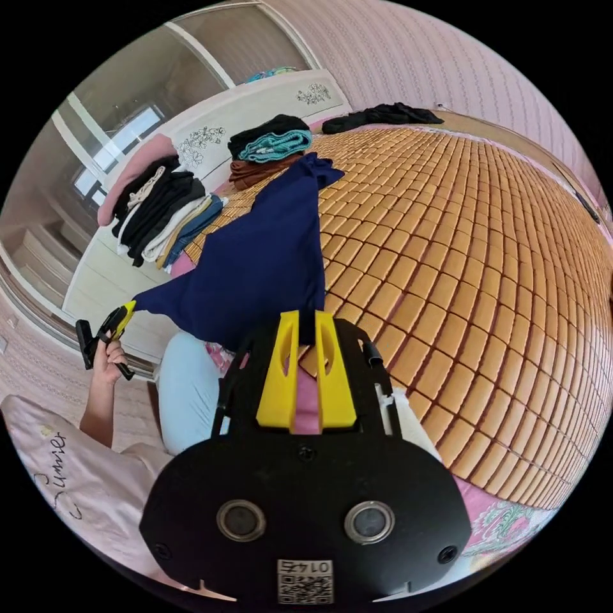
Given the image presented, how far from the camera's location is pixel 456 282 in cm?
14.1

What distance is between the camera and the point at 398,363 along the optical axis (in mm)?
137

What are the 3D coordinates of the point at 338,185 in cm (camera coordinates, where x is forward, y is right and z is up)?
(29.7, 6.3, 24.6)

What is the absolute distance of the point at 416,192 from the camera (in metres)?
0.21

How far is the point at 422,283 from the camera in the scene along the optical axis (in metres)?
0.16

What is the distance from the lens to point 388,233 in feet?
0.65

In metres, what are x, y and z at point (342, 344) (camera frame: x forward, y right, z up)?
(0.089, 0.018, -0.017)

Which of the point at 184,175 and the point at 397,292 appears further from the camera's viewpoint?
the point at 184,175

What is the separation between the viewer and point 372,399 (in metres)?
0.06

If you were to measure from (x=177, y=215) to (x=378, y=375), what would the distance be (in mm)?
611

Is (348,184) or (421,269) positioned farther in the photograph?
(348,184)

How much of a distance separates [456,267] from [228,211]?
0.56 m

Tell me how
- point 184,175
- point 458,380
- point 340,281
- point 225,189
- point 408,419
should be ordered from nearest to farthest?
1. point 408,419
2. point 458,380
3. point 340,281
4. point 184,175
5. point 225,189

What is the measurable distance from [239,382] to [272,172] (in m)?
0.65

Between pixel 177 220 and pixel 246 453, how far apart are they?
60.3cm

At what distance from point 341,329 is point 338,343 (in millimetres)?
11

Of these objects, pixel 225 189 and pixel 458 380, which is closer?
pixel 458 380

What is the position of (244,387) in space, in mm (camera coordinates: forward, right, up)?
(68, -26, -31)

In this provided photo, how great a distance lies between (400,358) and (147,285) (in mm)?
1265

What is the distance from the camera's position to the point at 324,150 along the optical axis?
0.47 m

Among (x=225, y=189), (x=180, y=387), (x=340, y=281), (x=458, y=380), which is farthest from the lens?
(x=225, y=189)

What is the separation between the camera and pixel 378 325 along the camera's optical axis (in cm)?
15.8

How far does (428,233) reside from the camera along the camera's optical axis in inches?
6.88
